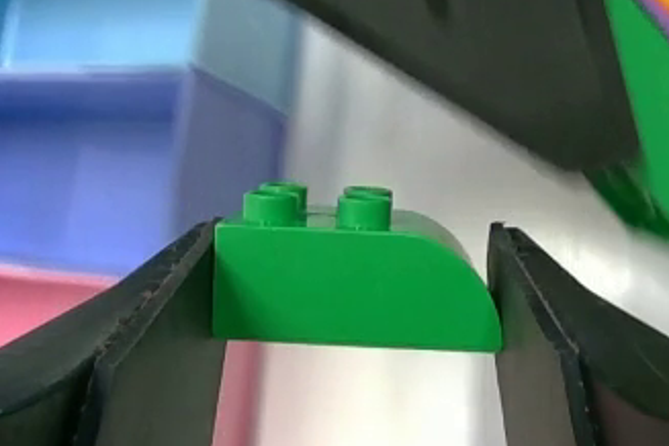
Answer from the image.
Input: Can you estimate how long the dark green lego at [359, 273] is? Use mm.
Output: 41 mm.
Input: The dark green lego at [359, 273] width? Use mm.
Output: 26 mm.
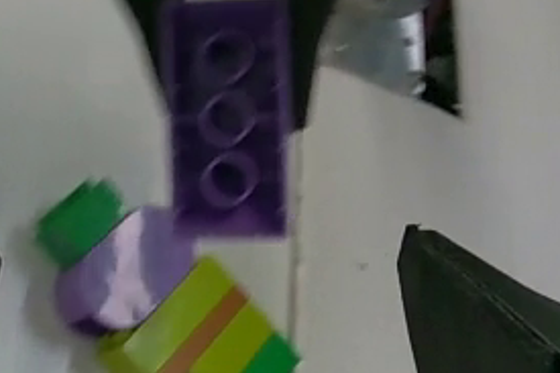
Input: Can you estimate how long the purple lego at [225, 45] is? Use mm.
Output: 62 mm.
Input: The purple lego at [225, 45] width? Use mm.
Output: 31 mm.
